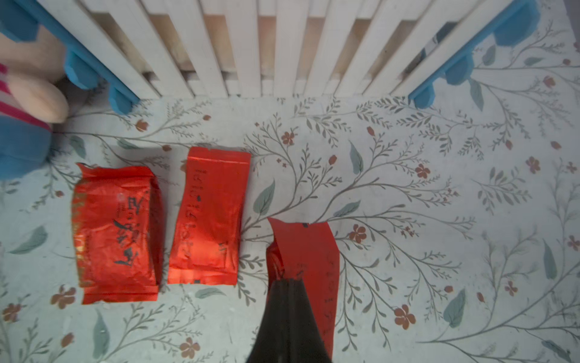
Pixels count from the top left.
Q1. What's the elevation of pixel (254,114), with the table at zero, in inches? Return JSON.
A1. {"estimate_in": 0.0}

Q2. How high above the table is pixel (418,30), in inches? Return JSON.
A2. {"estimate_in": 3.0}

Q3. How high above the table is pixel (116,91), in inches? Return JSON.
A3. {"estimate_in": 0.8}

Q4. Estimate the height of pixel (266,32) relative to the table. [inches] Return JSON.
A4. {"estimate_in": 2.6}

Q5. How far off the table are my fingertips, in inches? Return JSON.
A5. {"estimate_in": 3.3}

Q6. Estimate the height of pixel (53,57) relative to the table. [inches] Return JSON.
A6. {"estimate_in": 1.5}

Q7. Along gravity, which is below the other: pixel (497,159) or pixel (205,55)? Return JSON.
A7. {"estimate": "pixel (497,159)"}

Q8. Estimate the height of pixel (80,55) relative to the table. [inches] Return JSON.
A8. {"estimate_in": 2.3}

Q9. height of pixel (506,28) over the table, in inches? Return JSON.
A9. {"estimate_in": 3.4}

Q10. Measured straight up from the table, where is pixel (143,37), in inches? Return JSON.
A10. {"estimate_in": 2.7}

